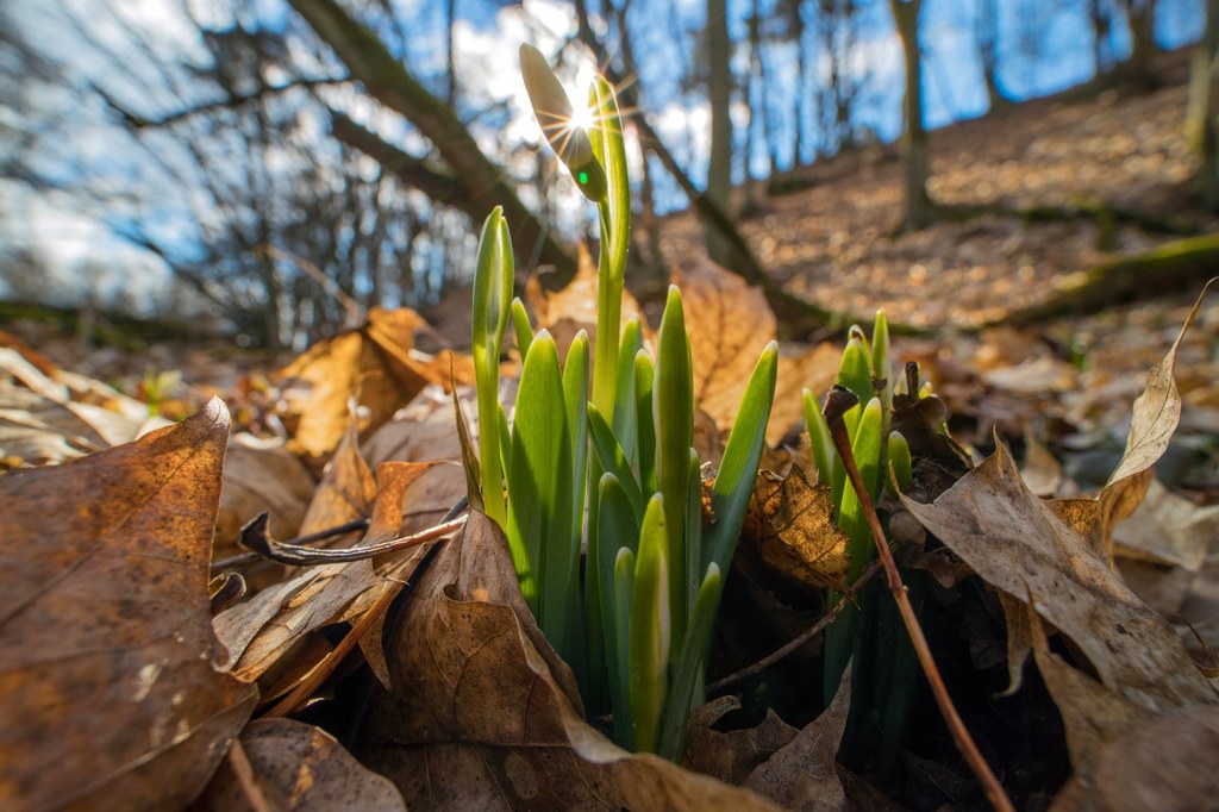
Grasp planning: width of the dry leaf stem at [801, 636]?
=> The breadth of the dry leaf stem at [801, 636] is about 0.2 centimetres.
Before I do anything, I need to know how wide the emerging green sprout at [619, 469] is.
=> The width of the emerging green sprout at [619, 469] is 4.9 centimetres.
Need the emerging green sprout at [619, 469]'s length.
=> Based on the photo, the length of the emerging green sprout at [619, 469] is estimated at 11.8 centimetres.
